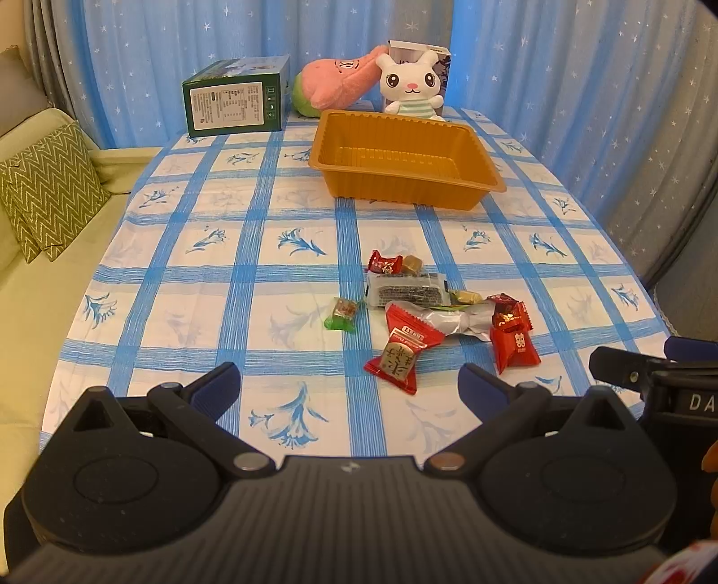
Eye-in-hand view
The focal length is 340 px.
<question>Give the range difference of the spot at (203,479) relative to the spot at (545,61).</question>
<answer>About -629 mm.</answer>
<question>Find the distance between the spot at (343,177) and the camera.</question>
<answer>About 434 mm.</answer>
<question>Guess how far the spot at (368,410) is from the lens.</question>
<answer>About 273 mm.</answer>
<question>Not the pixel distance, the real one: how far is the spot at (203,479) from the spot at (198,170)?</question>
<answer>About 575 mm.</answer>
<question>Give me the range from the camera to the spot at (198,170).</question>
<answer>About 519 mm.</answer>
